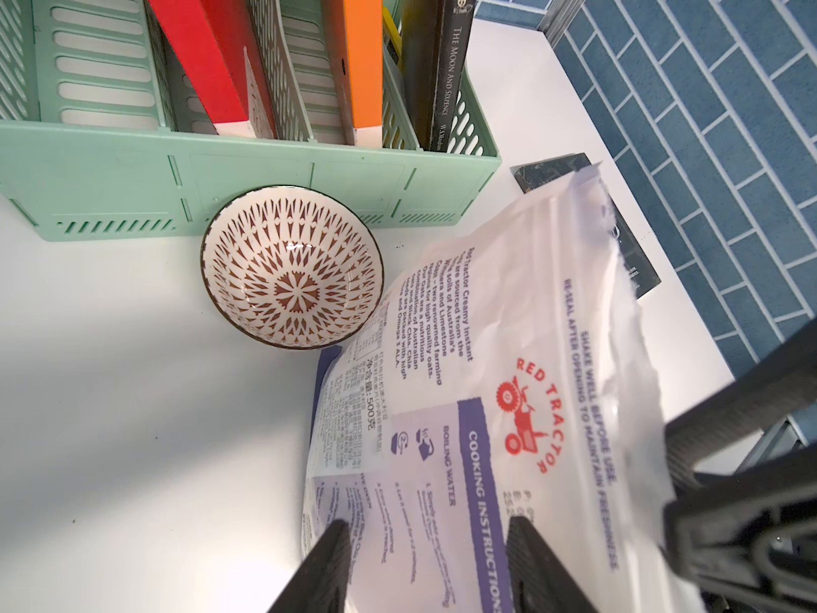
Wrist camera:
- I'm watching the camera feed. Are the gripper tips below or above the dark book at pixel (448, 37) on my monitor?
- Below
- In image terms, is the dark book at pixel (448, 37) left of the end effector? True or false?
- False
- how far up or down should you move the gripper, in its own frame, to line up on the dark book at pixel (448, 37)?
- 5 inches up
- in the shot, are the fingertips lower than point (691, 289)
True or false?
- True
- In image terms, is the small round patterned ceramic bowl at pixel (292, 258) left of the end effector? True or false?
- True
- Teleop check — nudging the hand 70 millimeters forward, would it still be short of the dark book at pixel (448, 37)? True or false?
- True
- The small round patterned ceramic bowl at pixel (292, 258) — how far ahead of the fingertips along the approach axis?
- Around 8 inches
